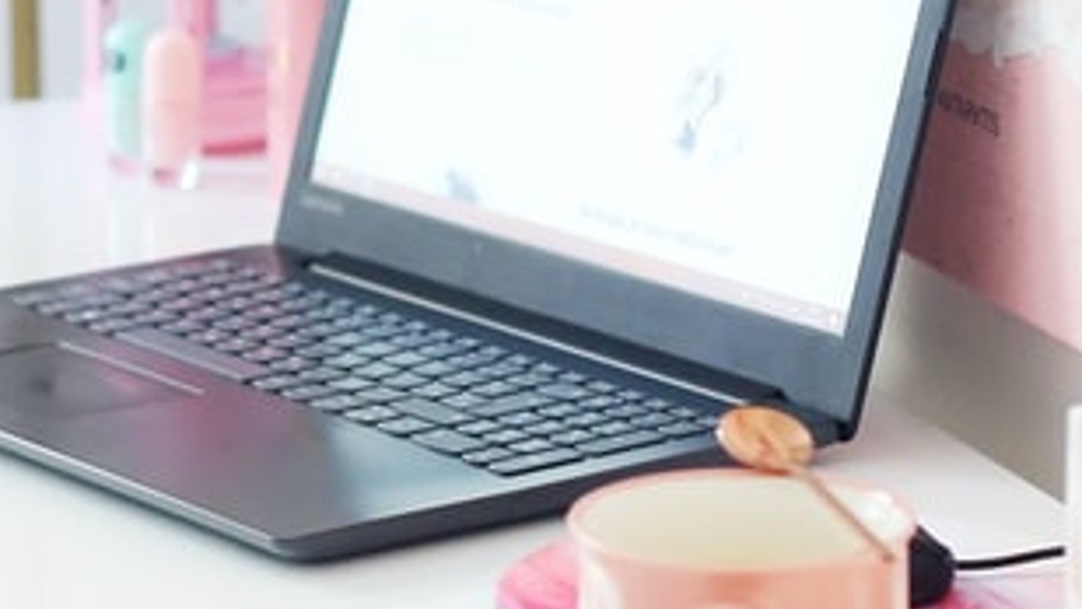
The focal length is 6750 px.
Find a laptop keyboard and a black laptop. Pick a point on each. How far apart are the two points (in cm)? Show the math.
Laptop keyboard: pixel (383, 362), depth ~ 252.8 cm
Black laptop: pixel (523, 145), depth ~ 260.8 cm
Gap across the image ~ 9.5 cm
Depth gap = 260.8 - 252.8 = 8.0 cm
Total distance = sqrt(gap across the image**2 + depth gap**2) = sqrt(9.5**2 + 8.0**2) = 12.4 cm
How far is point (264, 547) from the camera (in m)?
2.32
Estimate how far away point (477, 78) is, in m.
2.64
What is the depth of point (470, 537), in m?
2.35
